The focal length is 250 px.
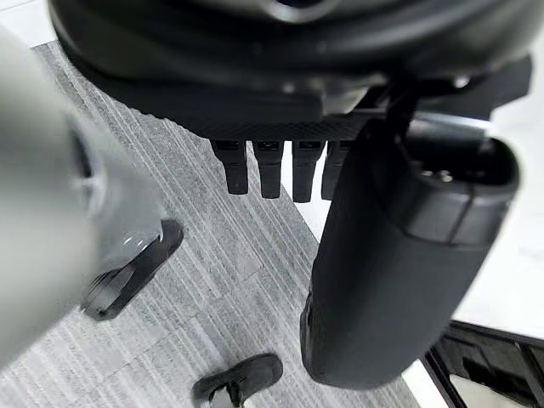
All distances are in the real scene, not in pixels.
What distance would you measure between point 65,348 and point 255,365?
37.0 centimetres

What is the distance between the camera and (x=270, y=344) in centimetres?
58.3

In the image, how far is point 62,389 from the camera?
468mm

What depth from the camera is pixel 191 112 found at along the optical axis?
6.1 cm

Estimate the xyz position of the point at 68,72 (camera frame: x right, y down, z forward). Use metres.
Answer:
(-0.455, -0.299, 0.531)

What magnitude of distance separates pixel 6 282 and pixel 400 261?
0.178 m

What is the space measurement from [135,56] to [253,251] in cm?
56.5

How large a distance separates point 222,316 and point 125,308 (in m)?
0.194

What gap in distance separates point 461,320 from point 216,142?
45.5cm

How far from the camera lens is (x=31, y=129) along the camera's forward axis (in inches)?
5.48

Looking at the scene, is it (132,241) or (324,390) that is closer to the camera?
(132,241)

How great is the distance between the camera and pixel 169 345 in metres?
0.526

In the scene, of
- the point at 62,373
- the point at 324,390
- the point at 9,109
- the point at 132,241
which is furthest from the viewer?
the point at 324,390

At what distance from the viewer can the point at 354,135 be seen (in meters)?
0.078

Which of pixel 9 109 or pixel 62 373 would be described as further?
pixel 62 373

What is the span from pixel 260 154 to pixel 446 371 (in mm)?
599

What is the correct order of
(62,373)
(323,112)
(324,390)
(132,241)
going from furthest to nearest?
(324,390) > (62,373) > (132,241) > (323,112)

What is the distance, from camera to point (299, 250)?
0.631 metres

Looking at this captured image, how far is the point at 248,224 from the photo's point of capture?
60.3cm

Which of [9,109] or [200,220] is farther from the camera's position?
[200,220]

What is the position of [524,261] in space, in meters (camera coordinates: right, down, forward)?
(0.252, 0.049, 0.266)

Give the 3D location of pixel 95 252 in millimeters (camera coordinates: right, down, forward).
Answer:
(-141, 28, 189)

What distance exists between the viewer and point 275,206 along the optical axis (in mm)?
627
